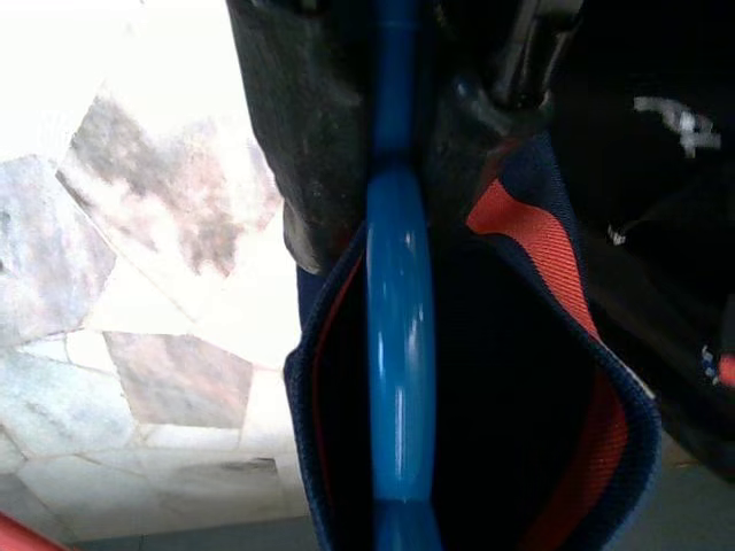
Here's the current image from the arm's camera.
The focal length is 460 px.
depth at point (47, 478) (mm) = 1075
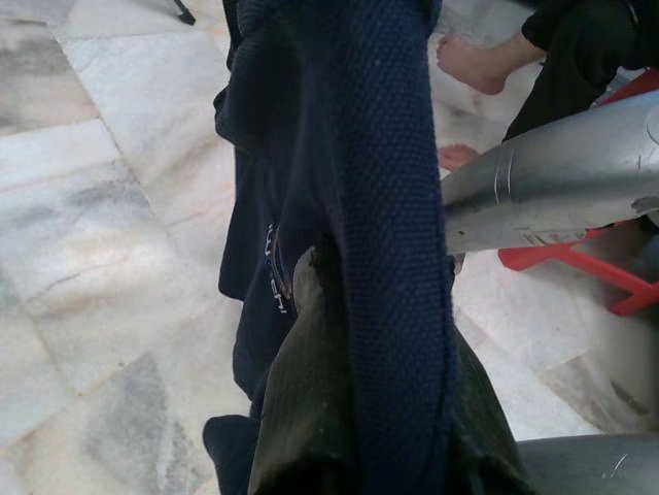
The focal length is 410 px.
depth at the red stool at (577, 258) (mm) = 887
